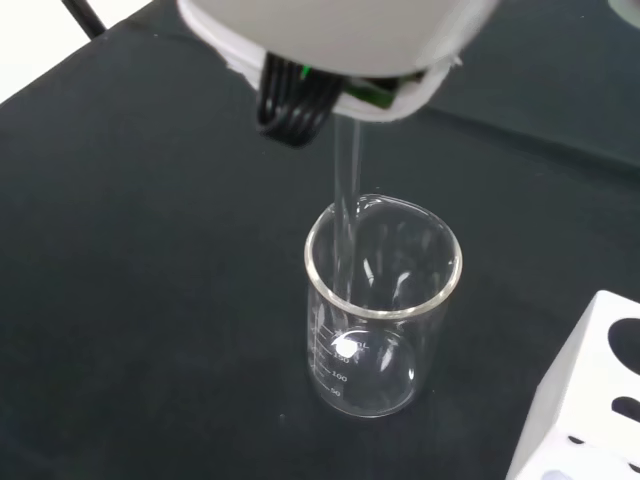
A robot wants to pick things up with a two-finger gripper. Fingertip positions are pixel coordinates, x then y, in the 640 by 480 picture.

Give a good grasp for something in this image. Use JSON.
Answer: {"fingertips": [[283, 279], [475, 306]]}

